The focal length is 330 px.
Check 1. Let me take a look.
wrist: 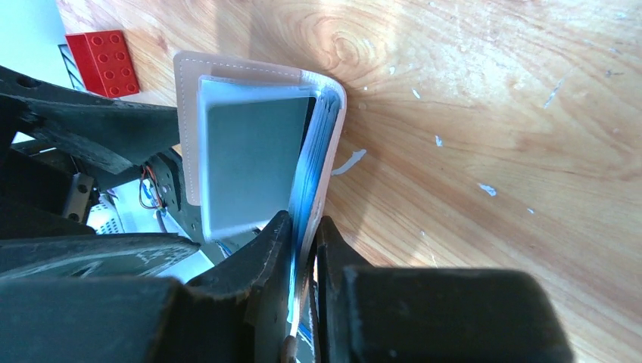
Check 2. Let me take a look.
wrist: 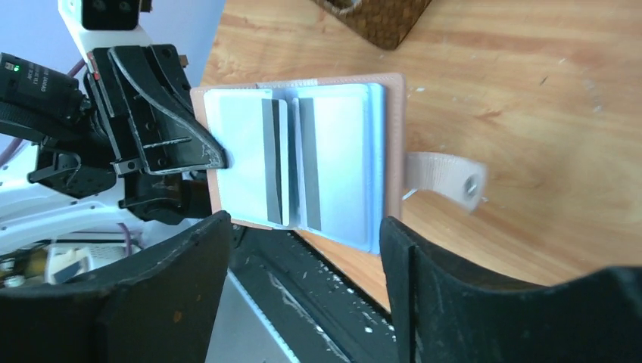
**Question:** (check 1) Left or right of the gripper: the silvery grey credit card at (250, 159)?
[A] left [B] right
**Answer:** A

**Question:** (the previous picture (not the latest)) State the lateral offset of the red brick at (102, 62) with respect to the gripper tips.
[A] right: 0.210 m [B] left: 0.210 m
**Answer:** B

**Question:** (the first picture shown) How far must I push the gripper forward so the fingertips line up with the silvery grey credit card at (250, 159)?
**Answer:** 0.025 m.

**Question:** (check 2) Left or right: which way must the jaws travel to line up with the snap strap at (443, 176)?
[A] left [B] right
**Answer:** B

